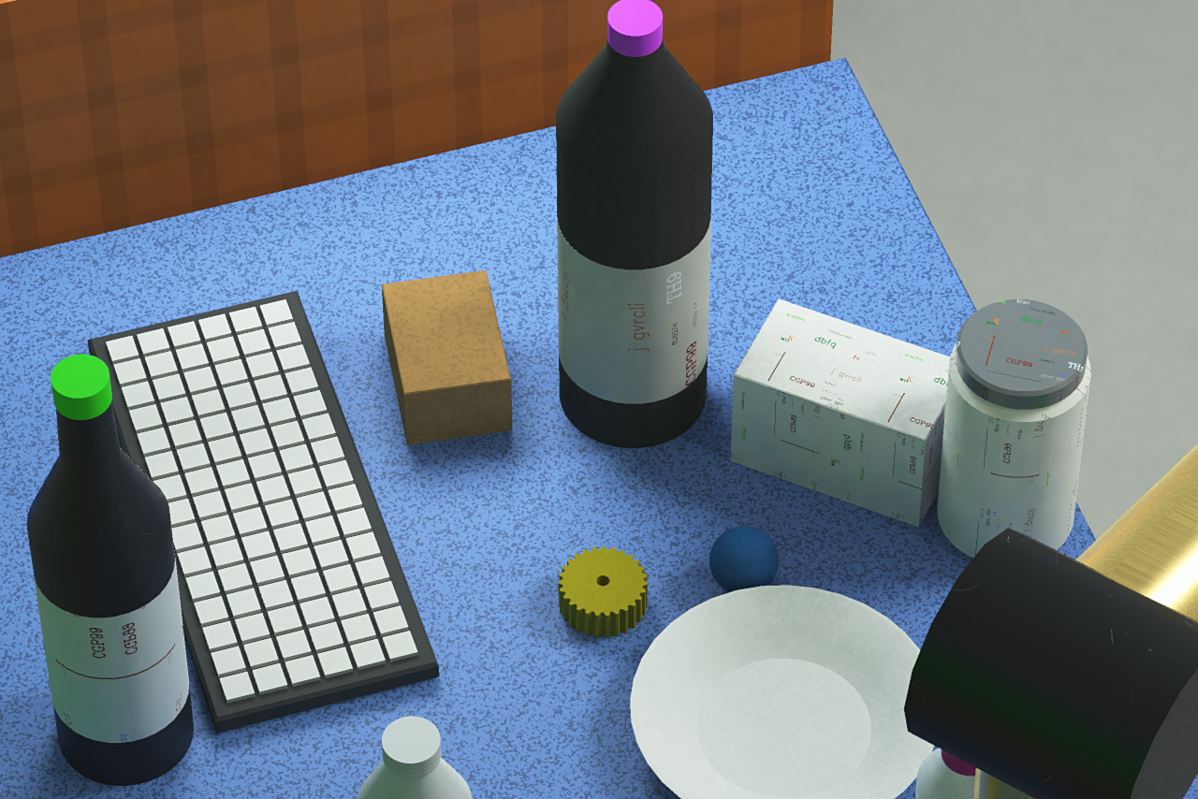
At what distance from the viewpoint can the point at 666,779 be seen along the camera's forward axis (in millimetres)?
2552

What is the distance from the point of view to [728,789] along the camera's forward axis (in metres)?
2.568

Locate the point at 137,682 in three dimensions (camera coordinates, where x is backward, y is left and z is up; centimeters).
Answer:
(-251.3, 25.0, -15.3)

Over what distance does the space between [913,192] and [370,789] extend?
65.9 cm

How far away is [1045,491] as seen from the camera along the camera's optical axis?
262.9cm

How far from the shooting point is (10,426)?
9.030ft

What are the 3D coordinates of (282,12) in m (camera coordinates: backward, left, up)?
(-2.840, 0.193, 0.236)

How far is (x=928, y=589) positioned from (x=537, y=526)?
0.755 ft

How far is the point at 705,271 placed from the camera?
2666 mm

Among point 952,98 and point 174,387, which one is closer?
point 174,387

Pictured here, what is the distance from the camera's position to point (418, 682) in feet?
8.617

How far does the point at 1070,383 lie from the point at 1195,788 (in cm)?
23.5

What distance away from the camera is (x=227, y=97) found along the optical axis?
2.878 m

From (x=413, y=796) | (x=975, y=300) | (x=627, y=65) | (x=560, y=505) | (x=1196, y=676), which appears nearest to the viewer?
(x=1196, y=676)

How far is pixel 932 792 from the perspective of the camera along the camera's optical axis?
8.060 feet

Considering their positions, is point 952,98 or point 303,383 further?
point 952,98

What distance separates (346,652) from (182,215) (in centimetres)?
37.3
